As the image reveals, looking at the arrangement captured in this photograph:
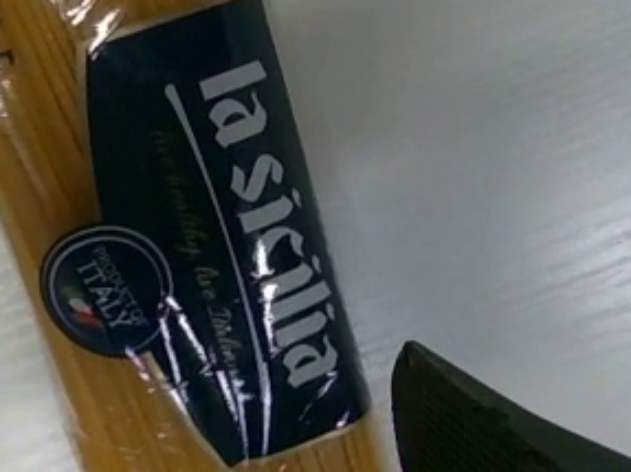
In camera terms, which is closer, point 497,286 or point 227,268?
point 227,268

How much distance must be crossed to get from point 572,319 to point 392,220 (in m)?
0.055

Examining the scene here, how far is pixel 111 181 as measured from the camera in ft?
0.587

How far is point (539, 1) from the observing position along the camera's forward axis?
21.3 centimetres

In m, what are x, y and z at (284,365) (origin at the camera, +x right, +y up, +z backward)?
(-0.007, -0.029, -0.197)

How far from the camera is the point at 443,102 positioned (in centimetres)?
21.7

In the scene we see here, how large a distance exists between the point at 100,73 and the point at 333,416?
3.72 inches

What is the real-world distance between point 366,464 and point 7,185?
10.8 cm

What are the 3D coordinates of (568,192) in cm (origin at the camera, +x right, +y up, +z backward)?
(6.1, 1.1, -22.7)

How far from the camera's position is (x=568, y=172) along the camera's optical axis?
0.739 ft

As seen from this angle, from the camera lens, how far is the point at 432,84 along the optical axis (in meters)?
0.216

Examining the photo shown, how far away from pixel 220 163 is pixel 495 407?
0.091m

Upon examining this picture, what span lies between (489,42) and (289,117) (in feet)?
0.173

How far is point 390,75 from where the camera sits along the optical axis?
0.702ft

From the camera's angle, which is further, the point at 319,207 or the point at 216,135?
the point at 319,207

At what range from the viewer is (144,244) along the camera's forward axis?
0.603 ft

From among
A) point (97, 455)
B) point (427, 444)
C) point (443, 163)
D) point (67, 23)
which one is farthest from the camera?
point (443, 163)

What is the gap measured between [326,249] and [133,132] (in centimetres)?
5.3

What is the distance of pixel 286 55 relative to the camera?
210 millimetres

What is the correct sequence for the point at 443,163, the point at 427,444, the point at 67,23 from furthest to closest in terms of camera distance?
the point at 443,163 > the point at 67,23 > the point at 427,444

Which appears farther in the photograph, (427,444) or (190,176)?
(190,176)

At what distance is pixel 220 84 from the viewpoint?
0.596 feet

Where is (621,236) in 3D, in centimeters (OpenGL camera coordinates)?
(7.5, 0.0, -23.1)
